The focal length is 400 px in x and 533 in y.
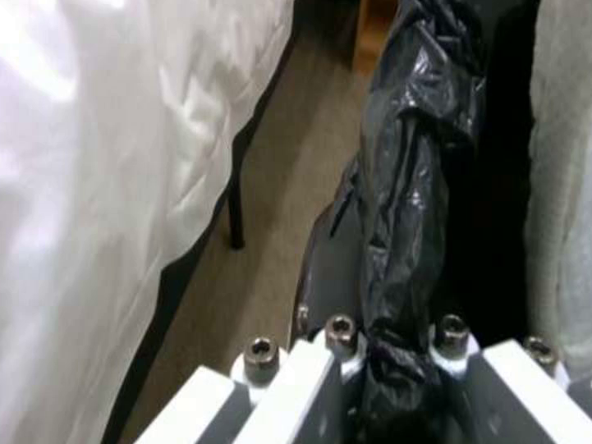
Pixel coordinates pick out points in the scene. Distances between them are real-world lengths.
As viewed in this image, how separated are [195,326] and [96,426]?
425 millimetres

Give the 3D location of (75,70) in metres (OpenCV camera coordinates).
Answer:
(-0.107, -0.056, 0.206)

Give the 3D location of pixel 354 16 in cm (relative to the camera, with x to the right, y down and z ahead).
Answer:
(19.9, -52.7, 137.2)

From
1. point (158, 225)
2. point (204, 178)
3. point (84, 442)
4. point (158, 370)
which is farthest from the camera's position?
point (158, 370)

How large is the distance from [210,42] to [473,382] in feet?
1.002

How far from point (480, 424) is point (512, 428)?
1.2cm

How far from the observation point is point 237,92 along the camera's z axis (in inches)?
16.03

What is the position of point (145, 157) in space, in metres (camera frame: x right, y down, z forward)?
(-0.099, -0.032, 0.274)

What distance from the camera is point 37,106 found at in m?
0.190

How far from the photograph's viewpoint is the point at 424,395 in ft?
0.286

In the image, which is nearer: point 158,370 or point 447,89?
point 447,89

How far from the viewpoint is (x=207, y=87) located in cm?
34.4

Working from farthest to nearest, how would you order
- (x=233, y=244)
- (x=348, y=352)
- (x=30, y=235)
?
(x=233, y=244)
(x=30, y=235)
(x=348, y=352)

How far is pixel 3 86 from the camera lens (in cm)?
17.8

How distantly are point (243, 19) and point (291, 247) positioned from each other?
18.20 inches

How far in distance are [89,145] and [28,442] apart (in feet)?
0.374

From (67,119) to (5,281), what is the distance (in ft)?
0.206

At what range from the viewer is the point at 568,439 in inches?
2.29

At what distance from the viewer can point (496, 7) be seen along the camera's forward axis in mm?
111

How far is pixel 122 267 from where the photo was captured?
0.274m

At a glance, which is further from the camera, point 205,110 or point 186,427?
point 205,110

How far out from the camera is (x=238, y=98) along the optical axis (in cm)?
41.6
